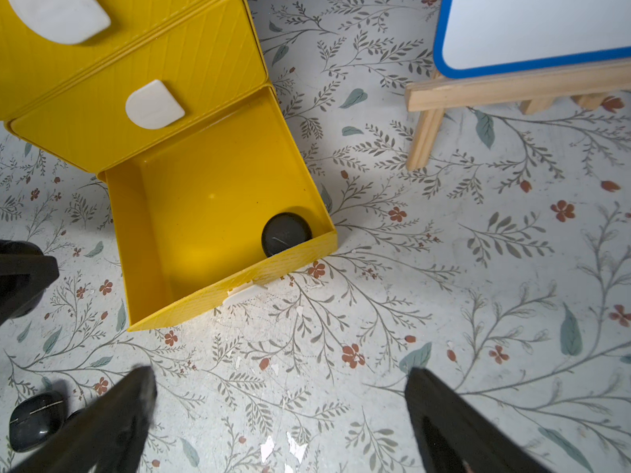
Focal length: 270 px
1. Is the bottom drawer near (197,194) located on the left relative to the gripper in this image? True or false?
true
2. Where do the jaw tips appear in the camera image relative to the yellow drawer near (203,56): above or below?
below
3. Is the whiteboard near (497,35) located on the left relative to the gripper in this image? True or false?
false
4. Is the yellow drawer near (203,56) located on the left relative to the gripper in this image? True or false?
true
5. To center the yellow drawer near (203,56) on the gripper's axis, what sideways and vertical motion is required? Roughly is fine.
left: 6 cm, up: 11 cm
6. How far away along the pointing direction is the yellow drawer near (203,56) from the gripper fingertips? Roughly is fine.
approximately 17 cm
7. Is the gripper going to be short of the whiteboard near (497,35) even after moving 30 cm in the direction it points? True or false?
false
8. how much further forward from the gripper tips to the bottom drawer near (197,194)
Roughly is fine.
approximately 23 cm
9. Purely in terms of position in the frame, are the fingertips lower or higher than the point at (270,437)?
higher
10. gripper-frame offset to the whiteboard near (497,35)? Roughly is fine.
right: 13 cm, up: 12 cm, forward: 14 cm
